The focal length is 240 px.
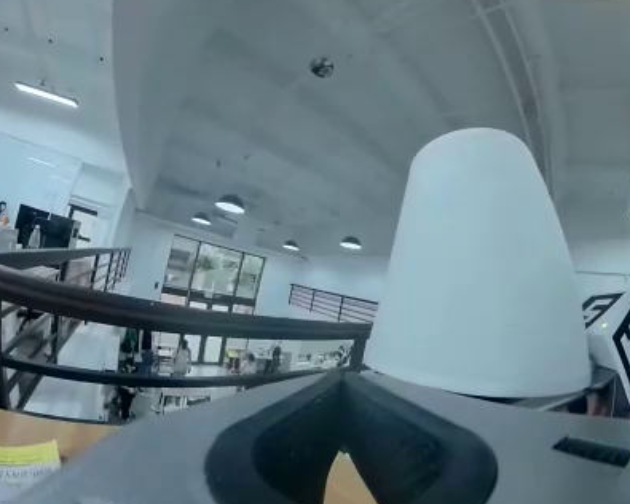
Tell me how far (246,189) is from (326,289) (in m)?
3.793

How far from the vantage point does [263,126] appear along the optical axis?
13.381ft

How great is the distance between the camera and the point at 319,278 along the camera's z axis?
7579mm

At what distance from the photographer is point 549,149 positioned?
7.551 ft

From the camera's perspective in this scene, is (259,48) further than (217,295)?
No

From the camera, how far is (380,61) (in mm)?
2379

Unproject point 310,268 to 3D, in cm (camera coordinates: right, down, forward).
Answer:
(-16.1, 54.2, 778.1)

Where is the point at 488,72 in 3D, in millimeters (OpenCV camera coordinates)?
(1947, -2109, 1977)

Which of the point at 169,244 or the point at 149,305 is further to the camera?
the point at 169,244

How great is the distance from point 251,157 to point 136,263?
490.7 centimetres

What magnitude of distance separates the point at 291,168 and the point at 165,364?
682.3 centimetres

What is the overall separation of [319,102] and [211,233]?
5.781m

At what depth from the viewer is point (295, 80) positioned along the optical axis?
297.0 centimetres

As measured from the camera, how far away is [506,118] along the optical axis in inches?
97.51

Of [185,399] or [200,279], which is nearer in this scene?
[185,399]

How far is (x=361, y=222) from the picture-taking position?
7.160 metres

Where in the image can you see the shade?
(480, 268)

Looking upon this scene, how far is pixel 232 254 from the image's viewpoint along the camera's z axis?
7945 millimetres
